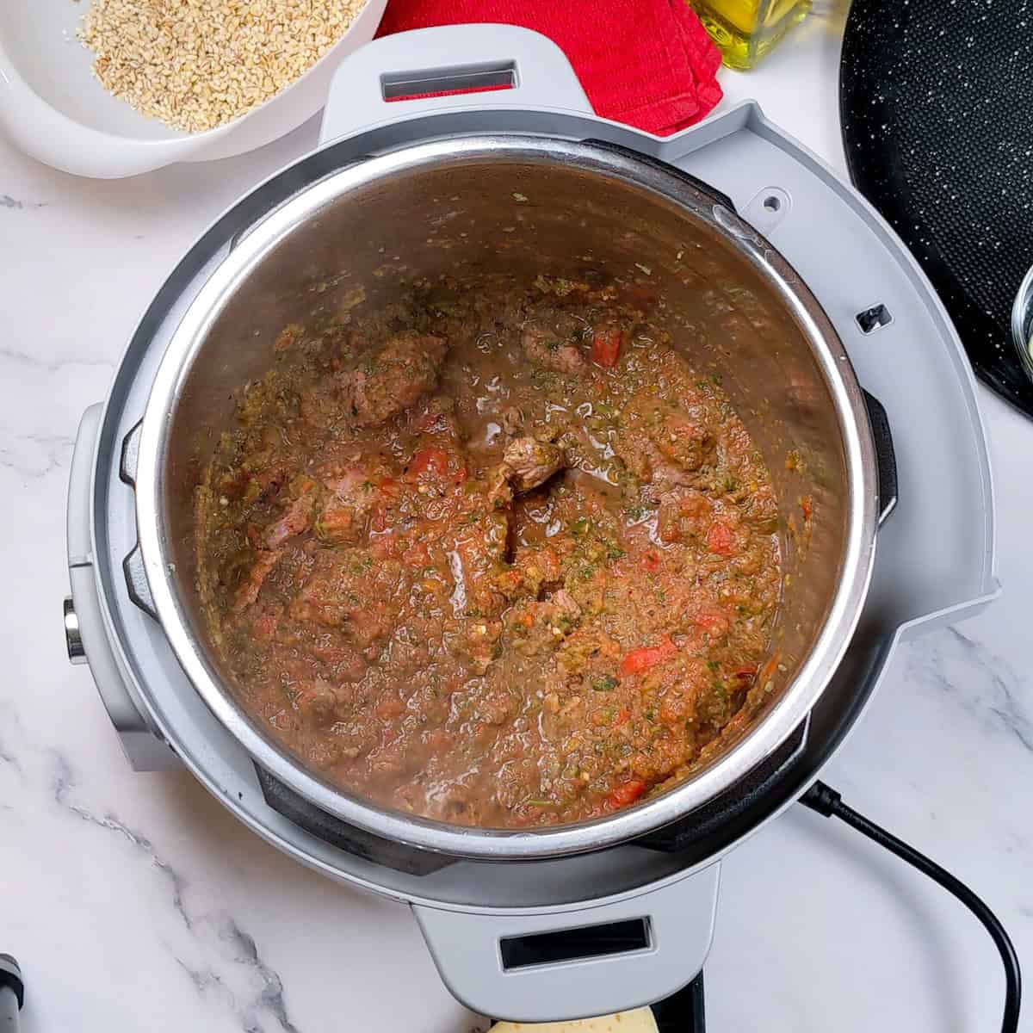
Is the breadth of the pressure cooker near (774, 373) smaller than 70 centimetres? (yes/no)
yes
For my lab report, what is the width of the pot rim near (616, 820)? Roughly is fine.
23 centimetres
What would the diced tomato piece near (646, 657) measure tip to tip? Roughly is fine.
2 centimetres
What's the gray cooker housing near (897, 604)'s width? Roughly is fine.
28 centimetres
